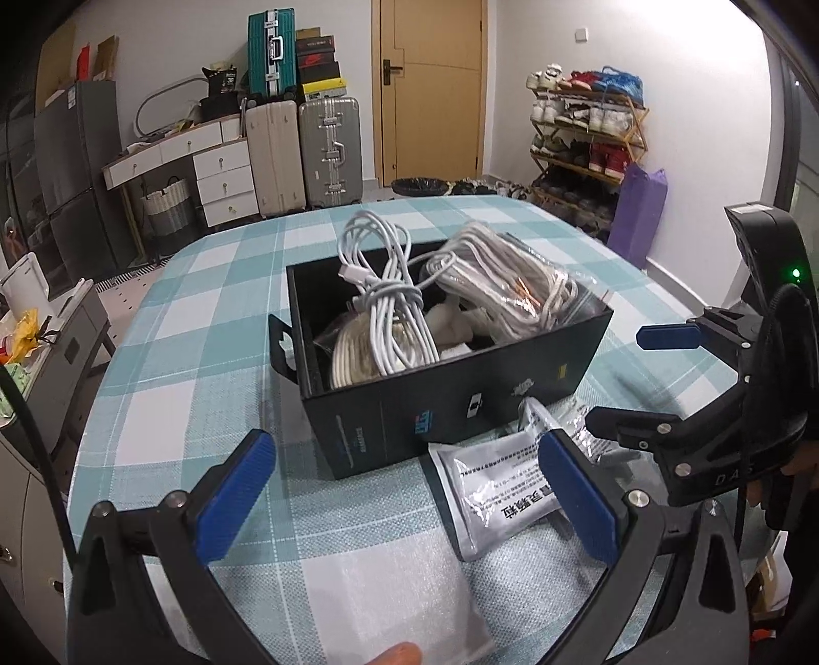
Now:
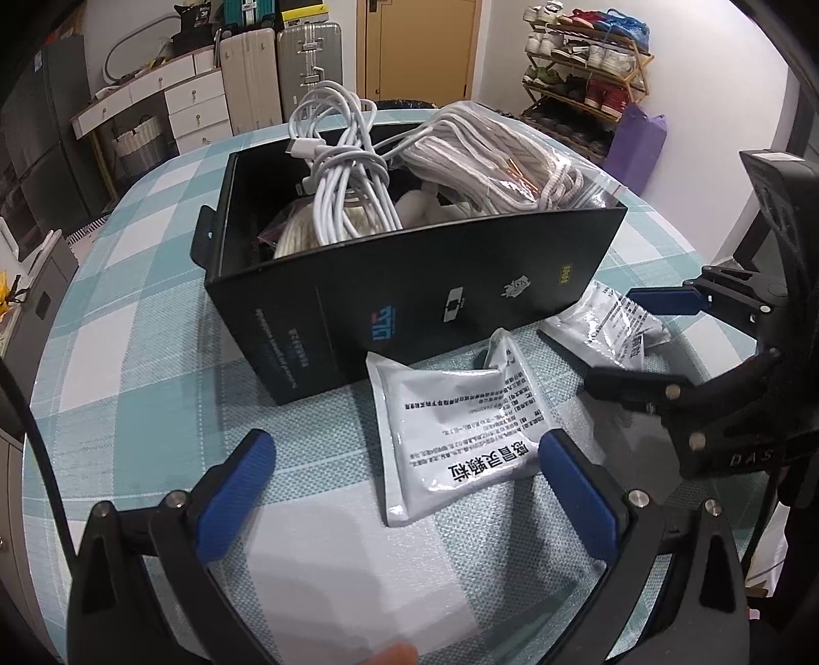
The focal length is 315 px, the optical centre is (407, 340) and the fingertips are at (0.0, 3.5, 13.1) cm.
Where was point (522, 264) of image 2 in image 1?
[527, 369]
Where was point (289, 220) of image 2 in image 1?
[341, 331]
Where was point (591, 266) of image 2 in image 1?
[585, 360]
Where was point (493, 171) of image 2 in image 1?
[505, 290]
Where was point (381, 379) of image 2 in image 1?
[440, 459]
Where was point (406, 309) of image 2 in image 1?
[440, 411]
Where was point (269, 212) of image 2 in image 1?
[320, 319]
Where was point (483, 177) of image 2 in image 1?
[497, 296]
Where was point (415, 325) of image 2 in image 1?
[446, 421]
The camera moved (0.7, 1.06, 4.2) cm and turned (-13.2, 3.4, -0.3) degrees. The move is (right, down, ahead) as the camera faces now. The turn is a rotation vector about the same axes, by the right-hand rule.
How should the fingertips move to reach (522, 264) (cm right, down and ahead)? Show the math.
Match in image 1: (527, 369)
Lens distortion: too large to triangulate
Depth ≈ 11.8 cm
Right of the camera ≈ 4.6 cm
Down from the camera ≈ -3.1 cm
From the fingertips = (right, down, depth) − fingertips = (4.6, -3.1, 11.8) − (0.0, 3.5, 13.1) = (4.6, -6.6, -1.3) cm
Would the fingertips close on that exact spot? no
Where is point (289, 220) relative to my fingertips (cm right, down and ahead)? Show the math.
Match in image 1: (341, 331)
Lens distortion: too large to triangulate
Depth ≈ 14.0 cm
Right of the camera ≈ -5.9 cm
Down from the camera ≈ -5.9 cm
From the fingertips = (right, down, depth) − fingertips = (-5.9, -5.9, 14.0) − (0.0, 3.5, 13.1) = (-5.9, -9.4, 0.9) cm
Would the fingertips close on that exact spot? no
